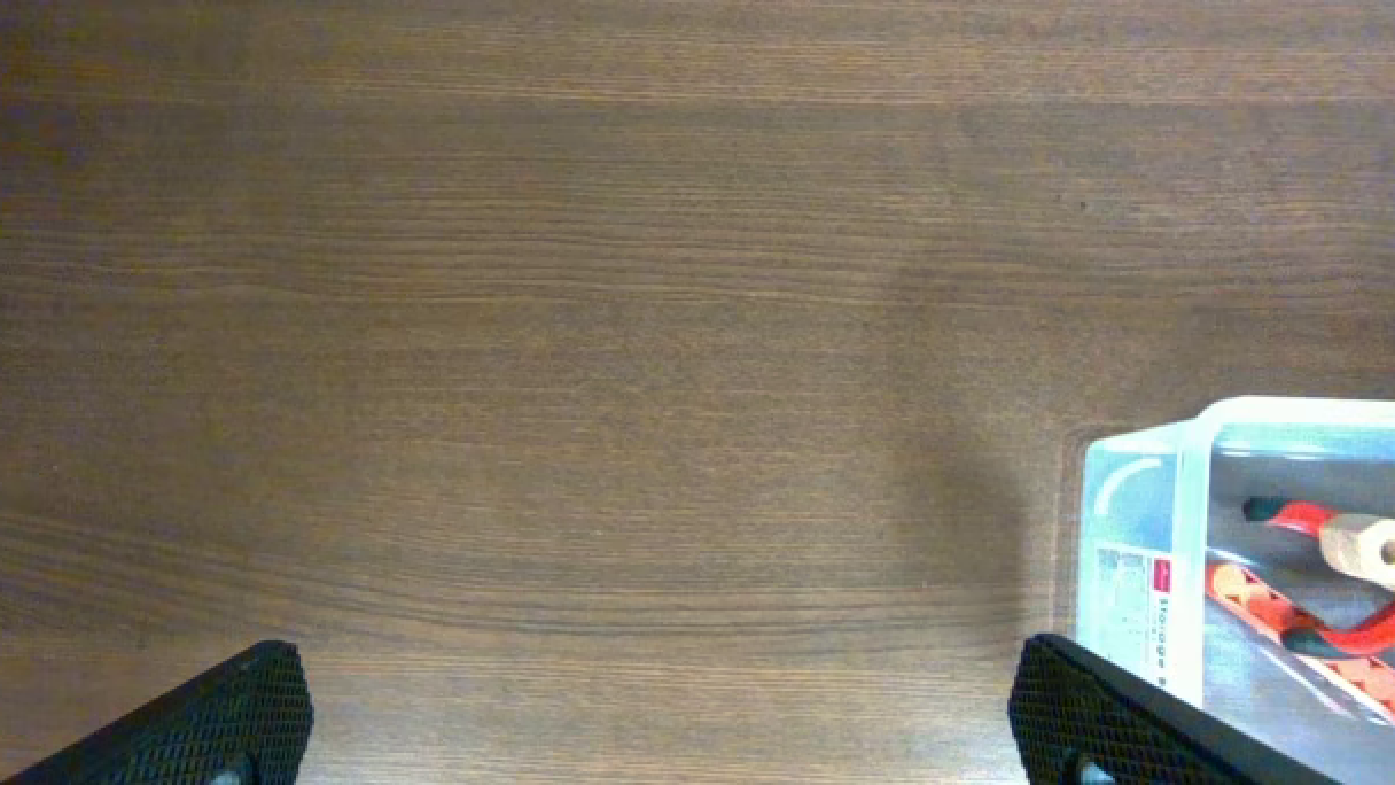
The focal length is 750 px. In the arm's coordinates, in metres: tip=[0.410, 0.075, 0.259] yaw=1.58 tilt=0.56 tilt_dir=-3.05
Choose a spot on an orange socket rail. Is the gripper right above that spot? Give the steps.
Orange socket rail: at (1237, 588)
Going straight down, the gripper lands at: (691, 541)
Error right in the image ≈ 0.246 m
Error up in the image ≈ -0.017 m
Image right, in the arm's axes = (cos(yaw), sin(yaw)) = (cos(1.58), sin(1.58)) = (-0.009, 1.000)
Image up, in the arm's axes = (-sin(yaw), cos(yaw)) = (-1.000, -0.009)
Move = error right · image right + error up · image up = 0.246 · (-0.009, 1.000) + (-0.017) · (-1.000, -0.009) = (0.015, 0.246) m
New position = tip + move = (0.410, 0.075) + (0.015, 0.246) = (0.425, 0.321) m
Length of the move = √(0.015² + 0.246²) = 0.246 m
Lined up (within 0.02 m)? 0.246 ≥ 0.02, so no
